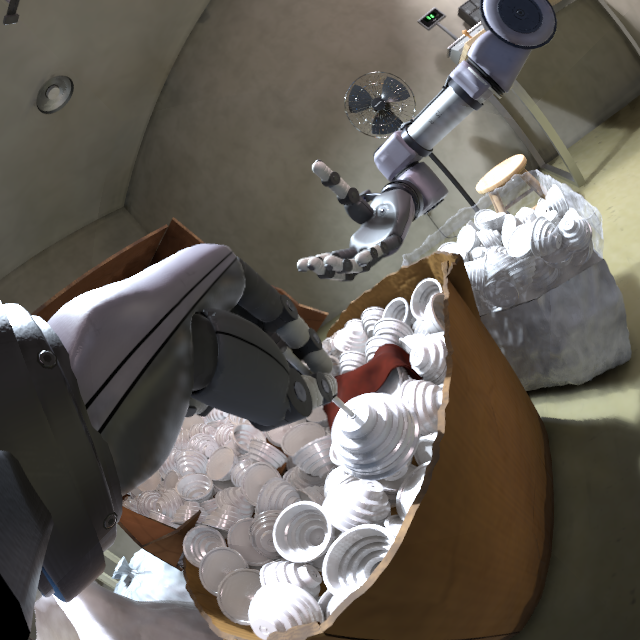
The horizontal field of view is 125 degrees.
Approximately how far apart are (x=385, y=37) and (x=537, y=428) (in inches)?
91.67

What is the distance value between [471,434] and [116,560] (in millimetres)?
2539

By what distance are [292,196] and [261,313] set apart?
2.457 m

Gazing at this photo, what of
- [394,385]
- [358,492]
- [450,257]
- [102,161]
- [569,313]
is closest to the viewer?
[358,492]

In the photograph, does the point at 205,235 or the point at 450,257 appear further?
the point at 205,235

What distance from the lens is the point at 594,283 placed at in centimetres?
37.6

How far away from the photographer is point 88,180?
2202 millimetres

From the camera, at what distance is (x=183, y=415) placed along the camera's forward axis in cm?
6.3

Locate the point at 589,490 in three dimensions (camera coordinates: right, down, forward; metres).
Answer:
(0.510, 0.322, 0.318)

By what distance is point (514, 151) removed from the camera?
4.866ft

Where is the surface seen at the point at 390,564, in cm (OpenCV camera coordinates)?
(4.7, 16.2, 14.4)

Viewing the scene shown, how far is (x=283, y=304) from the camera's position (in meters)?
0.149

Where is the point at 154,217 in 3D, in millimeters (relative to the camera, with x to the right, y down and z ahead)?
(-2049, -1269, 3087)

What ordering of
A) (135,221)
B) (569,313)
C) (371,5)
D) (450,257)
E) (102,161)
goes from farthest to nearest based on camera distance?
(135,221) → (102,161) → (371,5) → (569,313) → (450,257)

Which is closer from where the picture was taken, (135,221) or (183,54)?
(183,54)

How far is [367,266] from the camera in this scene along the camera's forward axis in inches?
12.17

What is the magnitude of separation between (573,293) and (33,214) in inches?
145.06

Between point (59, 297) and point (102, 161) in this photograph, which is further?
point (102, 161)

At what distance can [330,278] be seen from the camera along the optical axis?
31.3 cm

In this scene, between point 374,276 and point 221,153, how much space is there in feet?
5.973

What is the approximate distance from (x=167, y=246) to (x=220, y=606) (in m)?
0.719

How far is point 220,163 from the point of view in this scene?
2377mm

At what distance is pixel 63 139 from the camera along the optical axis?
1.496 meters
